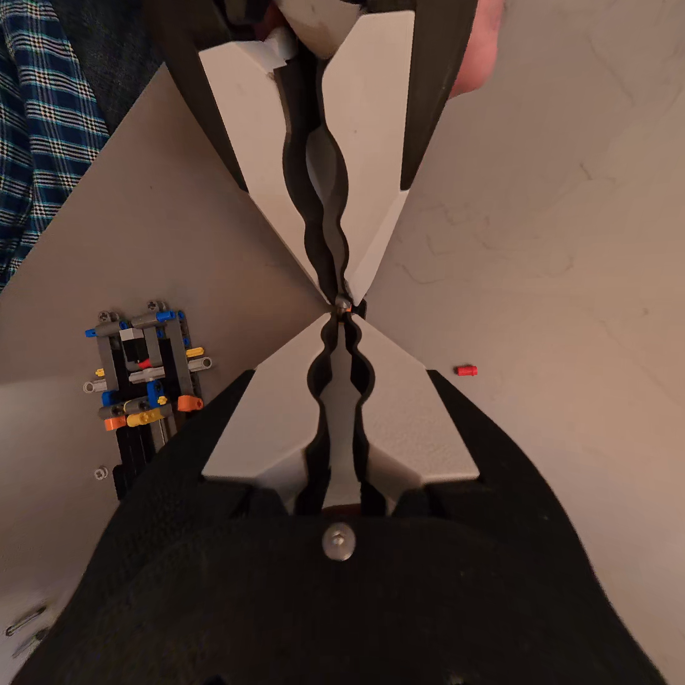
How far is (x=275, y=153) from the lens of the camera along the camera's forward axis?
0.330ft

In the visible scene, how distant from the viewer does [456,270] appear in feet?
0.53

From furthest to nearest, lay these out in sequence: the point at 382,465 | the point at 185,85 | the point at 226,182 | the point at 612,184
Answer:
the point at 226,182
the point at 612,184
the point at 185,85
the point at 382,465

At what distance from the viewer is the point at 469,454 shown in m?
0.07

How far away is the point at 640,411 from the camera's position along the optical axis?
0.483 ft

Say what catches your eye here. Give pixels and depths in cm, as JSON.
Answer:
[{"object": "plaid sleeve", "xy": [44, 130], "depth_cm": 19.4}, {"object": "small grey bush", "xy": [343, 302], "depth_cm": 14.7}, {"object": "loose red pin", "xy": [466, 370], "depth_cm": 15.5}]

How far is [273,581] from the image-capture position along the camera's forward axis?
45mm

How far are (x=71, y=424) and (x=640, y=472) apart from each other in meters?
0.35

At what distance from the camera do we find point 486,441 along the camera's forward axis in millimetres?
72

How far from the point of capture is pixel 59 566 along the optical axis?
8.06 inches

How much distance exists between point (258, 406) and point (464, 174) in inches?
6.38

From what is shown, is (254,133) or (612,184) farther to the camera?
(612,184)

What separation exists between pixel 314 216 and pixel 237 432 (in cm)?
9.0

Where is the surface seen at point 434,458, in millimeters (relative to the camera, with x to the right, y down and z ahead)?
(21, 27, 67)

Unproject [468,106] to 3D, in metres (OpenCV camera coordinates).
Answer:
(0.069, -0.128, 0.156)

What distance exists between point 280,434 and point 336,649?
4.1 centimetres

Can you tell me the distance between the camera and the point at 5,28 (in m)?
0.19
